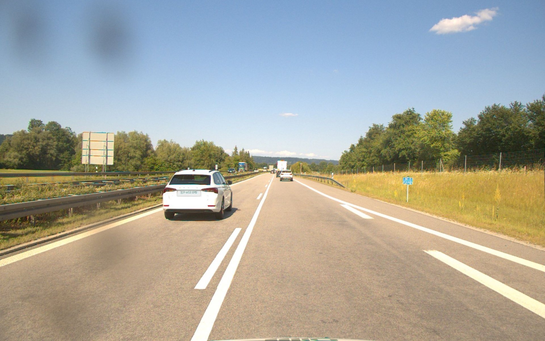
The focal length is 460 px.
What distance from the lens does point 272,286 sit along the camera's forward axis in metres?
6.03

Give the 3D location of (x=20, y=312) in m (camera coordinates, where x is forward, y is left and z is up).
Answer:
(4.92, 2.75, -1.48)

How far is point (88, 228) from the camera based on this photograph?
11.4m

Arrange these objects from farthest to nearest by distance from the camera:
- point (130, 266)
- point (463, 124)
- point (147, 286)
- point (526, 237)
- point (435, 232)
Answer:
point (463, 124) → point (435, 232) → point (526, 237) → point (130, 266) → point (147, 286)

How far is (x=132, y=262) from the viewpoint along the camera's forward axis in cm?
756

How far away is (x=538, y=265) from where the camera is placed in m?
7.54

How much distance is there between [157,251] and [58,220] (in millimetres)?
4996

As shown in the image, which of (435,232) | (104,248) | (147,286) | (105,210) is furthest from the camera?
(105,210)

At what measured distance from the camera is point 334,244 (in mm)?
9629

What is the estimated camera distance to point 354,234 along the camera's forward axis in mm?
10911

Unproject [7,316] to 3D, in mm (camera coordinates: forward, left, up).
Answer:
(4768, 2806, -1473)

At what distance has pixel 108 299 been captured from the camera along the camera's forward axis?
5.38 metres

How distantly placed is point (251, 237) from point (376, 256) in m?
3.22

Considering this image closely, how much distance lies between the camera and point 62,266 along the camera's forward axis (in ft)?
23.7

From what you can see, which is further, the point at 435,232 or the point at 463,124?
the point at 463,124

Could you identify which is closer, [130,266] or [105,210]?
[130,266]

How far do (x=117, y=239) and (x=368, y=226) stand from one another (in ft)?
21.3

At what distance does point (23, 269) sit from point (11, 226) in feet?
12.9

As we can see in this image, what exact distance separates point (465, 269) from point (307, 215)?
28.3ft

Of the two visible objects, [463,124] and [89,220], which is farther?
[463,124]

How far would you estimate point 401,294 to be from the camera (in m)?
5.75

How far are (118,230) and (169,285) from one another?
5981mm

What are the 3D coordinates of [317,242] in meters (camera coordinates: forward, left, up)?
(9.75, -0.86, -1.51)
